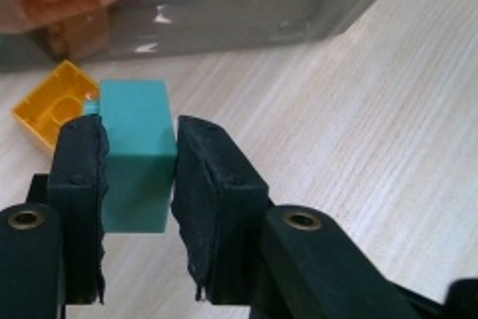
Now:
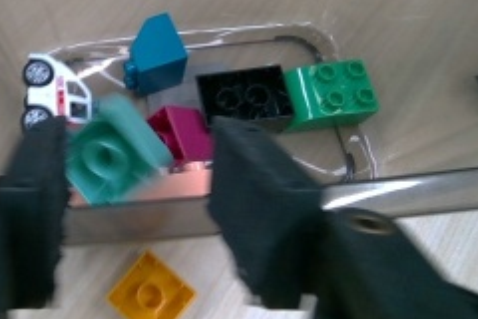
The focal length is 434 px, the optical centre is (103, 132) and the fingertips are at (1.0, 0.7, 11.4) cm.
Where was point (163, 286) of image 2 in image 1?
[82, 100]
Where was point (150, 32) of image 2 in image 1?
out of view
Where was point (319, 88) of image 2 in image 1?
out of view
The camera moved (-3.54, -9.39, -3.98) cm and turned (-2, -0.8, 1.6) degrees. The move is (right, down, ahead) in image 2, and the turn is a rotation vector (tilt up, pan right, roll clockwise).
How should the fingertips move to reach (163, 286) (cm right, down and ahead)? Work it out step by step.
Same point in image 1: (82, 100)
Lens distortion: small
Corrected for the turn = (82, 100) rotated by (2, 0.8, -1.6) degrees = (87, 85)
Shift in y = 85 − 286 = -201 px
Pixels from centre = 85 − 132 = -47 px
Depth = (focal length × move down − pixels from centre × move ahead) / shift = (434 × (-9.39) − (-47) × (-3.98)) / (-201) = (-4075.26 − 187.06) / (-201) = -4262.32 / (-201) = 21.2 cm
Right of the camera = (x − centre x) × depth / focal length = (163 − 103) × 21.2 / 434 = 2.9 cm
Down from the camera = (y − centre y) × depth / focal length = (286 − 132) × 21.2 / 434 = 7.5 cm
From the fingertips = (right, down, depth) − fingertips = (2.9, 7.5, 21.2) − (1.0, 0.7, 11.4) = (1.9, 6.8, 9.8) cm
Between the fingers? no
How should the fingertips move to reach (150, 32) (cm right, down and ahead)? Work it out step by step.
Same point in image 1: out of view, so can't triangulate
Depth by eye ≈ 24.4 cm
Right of the camera = (x − centre x) × depth / focal length = (150 − 103) × 24.4 / 434 = 2.6 cm
Down from the camera = (y − centre y) × depth / focal length = (32 − 132) × 24.4 / 434 = -5.6 cm
From the fingertips = (right, down, depth) − fingertips = (2.6, -5.6, 24.4) − (1.0, 0.7, 11.4) = (1.6, -6.3, 13.0) cm
Between the fingers? no
